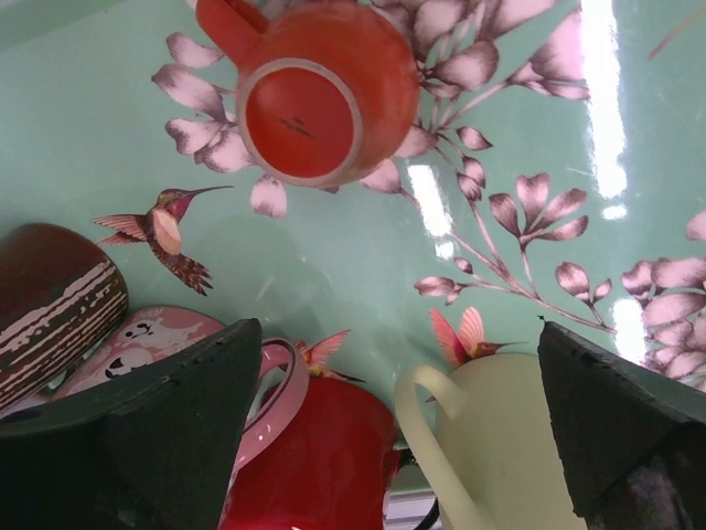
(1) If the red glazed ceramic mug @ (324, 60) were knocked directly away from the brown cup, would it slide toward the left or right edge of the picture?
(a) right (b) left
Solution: a
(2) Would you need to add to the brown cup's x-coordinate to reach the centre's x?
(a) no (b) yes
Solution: b
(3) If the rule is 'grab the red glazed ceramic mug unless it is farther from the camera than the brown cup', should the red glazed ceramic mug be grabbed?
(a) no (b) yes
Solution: b
